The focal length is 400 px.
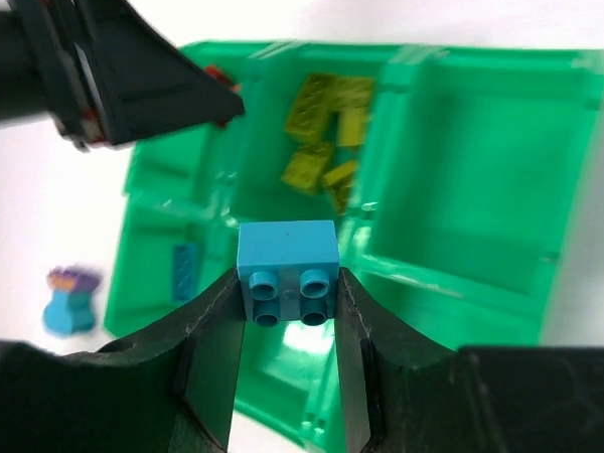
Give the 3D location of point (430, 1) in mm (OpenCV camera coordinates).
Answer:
(112, -196, 339)

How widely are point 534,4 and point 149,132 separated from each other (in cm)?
30.3

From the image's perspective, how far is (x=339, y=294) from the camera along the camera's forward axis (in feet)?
0.377

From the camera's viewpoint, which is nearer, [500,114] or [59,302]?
[500,114]

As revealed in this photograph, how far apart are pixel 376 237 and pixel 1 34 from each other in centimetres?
23.5

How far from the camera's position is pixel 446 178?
1.062 feet

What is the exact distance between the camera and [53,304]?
51.0 cm

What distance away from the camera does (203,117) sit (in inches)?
9.08

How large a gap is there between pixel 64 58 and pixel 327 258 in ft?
0.548

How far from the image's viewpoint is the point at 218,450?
101mm

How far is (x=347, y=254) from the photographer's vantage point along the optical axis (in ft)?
0.893

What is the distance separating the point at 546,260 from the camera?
8.73 inches

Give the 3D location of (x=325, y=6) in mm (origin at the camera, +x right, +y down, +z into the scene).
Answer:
(23, -216, 385)

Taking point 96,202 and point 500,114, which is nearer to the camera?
point 500,114

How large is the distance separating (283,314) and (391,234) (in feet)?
0.592

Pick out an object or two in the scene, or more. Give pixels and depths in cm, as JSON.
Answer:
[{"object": "cyan brick", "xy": [288, 263], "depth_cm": 12.4}]

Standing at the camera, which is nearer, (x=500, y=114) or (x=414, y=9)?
(x=500, y=114)

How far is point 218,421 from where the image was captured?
10.0cm
